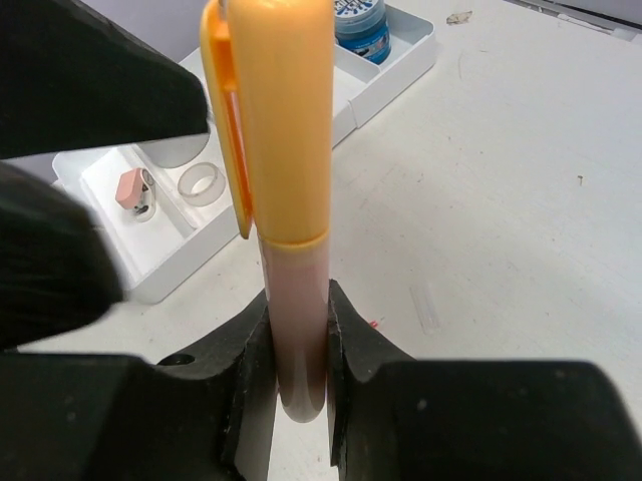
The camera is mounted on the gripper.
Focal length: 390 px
the spot at 135,125 vs the spot at 478,183 farther: the spot at 478,183
the spot at 470,216 vs the spot at 39,131 farther: the spot at 470,216
the spot at 551,441 vs the spot at 400,311 farther: the spot at 400,311
true distance the spot at 39,131 to the spot at 478,183: 35.4 centimeters
the spot at 219,338 z distance from camera: 9.0 centimeters
d(the spot at 135,125, the spot at 551,441): 10.9 centimeters
direct distance the spot at 400,311–the spot at 219,338: 26.7 centimeters
